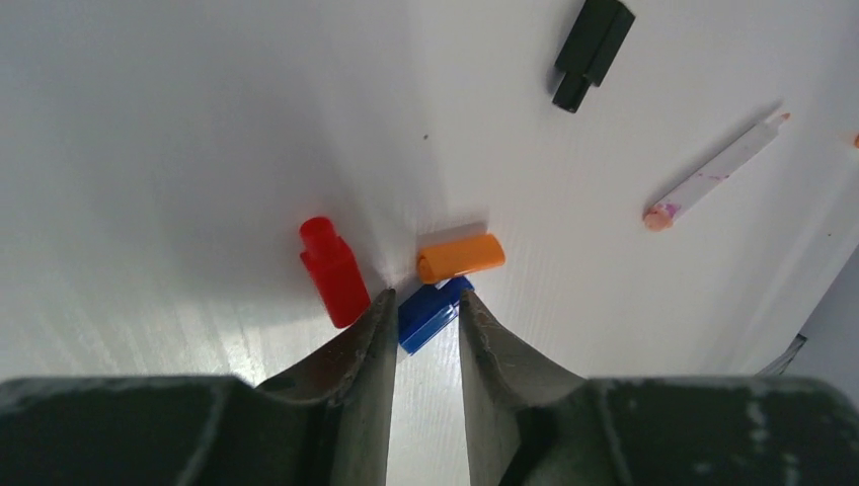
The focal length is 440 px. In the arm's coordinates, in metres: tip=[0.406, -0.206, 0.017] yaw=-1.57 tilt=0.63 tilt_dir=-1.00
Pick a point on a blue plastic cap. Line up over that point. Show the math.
Blue plastic cap: pixel (427, 309)
Going straight down, the gripper lands at: (422, 292)
Offset right in the picture ~ 0.001 m
Offset up in the picture ~ -0.006 m
Picture right, in the arm's axes = (cos(yaw), sin(yaw)) = (cos(-1.57), sin(-1.57)) = (0.001, -1.000)
Picture up, in the arm's axes = (-sin(yaw), cos(yaw)) = (1.000, 0.001)
Move = offset right * picture right + offset up * picture up = 0.001 * (0.001, -1.000) + (-0.006) * (1.000, 0.001) = (-0.006, -0.001) m
Target = tip + move = (0.406, -0.206) + (-0.006, -0.001) = (0.400, -0.207) m
Length of the move = sqrt((-0.006)**2 + (-0.001)**2) = 0.006 m
Lined up before moving (within 0.02 m)? 0.006 < 0.02, so yes
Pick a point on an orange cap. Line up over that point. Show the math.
Orange cap: pixel (469, 255)
Going straight down, the gripper lands at: (422, 292)
Offset right in the picture ~ 0.017 m
Offset up in the picture ~ 0.012 m
Picture right, in the arm's axes = (cos(yaw), sin(yaw)) = (cos(-1.57), sin(-1.57)) = (0.001, -1.000)
Picture up, in the arm's axes = (-sin(yaw), cos(yaw)) = (1.000, 0.001)
Move = offset right * picture right + offset up * picture up = 0.017 * (0.001, -1.000) + 0.012 * (1.000, 0.001) = (0.012, -0.017) m
Target = tip + move = (0.406, -0.206) + (0.012, -0.017) = (0.418, -0.223) m
Length of the move = sqrt(0.012**2 + (-0.017)**2) = 0.021 m
Lined up before moving (within 0.02 m)? 0.021 >= 0.02, so no
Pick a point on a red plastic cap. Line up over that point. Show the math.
Red plastic cap: pixel (329, 262)
Going straight down, the gripper lands at: (422, 292)
Offset right in the picture ~ -0.032 m
Offset up in the picture ~ 0.027 m
Picture right, in the arm's axes = (cos(yaw), sin(yaw)) = (cos(-1.57), sin(-1.57)) = (0.001, -1.000)
Picture up, in the arm's axes = (-sin(yaw), cos(yaw)) = (1.000, 0.001)
Move = offset right * picture right + offset up * picture up = -0.032 * (0.001, -1.000) + 0.027 * (1.000, 0.001) = (0.027, 0.032) m
Target = tip + move = (0.406, -0.206) + (0.027, 0.032) = (0.433, -0.174) m
Length of the move = sqrt(0.027**2 + 0.032**2) = 0.042 m
Lined up before moving (within 0.02 m)? 0.042 >= 0.02, so no
